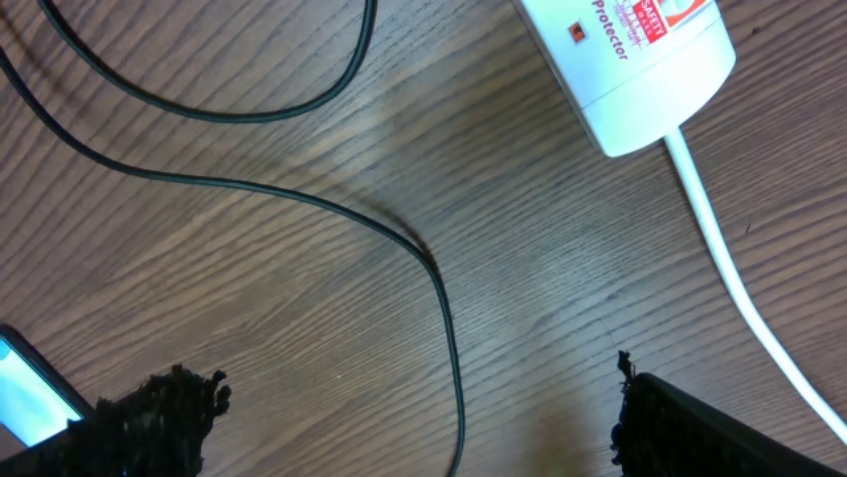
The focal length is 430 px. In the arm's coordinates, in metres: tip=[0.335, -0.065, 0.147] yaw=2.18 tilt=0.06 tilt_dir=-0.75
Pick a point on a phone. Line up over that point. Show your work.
Phone: pixel (43, 403)
Spot straight below the gripper: (437, 179)
Gap right in the image ≈ -0.297 m
Gap up in the image ≈ -0.182 m
Image right, in the arm's axes = (cos(yaw), sin(yaw)) = (cos(2.18), sin(2.18)) = (-0.572, 0.820)
Image up, in the arm's axes = (-sin(yaw), cos(yaw)) = (-0.820, -0.572)
Move = gap right × image right + gap up × image up = -0.297 × (-0.572, 0.820) + (-0.182) × (-0.820, -0.572) = (0.319, -0.139) m
New position = tip + move = (0.335, -0.065) + (0.319, -0.139) = (0.654, -0.204) m
Length of the move = √(0.319² + (-0.139)²) = 0.348 m
Lined up to begin with (within 0.02 m)? 0.348 ≥ 0.02, so no
